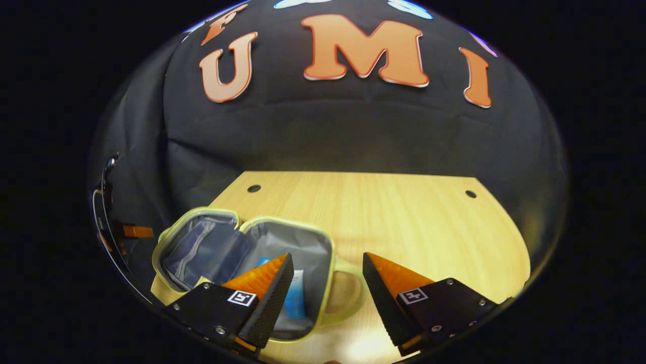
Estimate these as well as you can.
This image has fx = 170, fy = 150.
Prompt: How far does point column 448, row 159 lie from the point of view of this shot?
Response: 47.2 cm

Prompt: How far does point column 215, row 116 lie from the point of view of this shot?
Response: 44.6 cm

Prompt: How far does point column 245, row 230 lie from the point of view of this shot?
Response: 31.0 cm

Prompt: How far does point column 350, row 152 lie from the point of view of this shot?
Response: 53.0 cm

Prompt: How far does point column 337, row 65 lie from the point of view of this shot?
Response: 31.1 cm

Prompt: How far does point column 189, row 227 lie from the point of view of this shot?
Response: 31.8 cm

